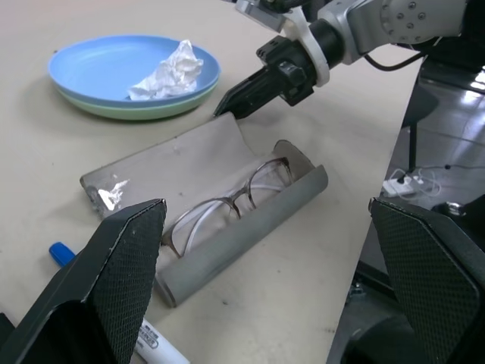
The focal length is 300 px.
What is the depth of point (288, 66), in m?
0.268
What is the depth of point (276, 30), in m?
0.271
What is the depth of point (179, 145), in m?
0.268
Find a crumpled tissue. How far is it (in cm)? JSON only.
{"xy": [169, 70], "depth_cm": 31.4}
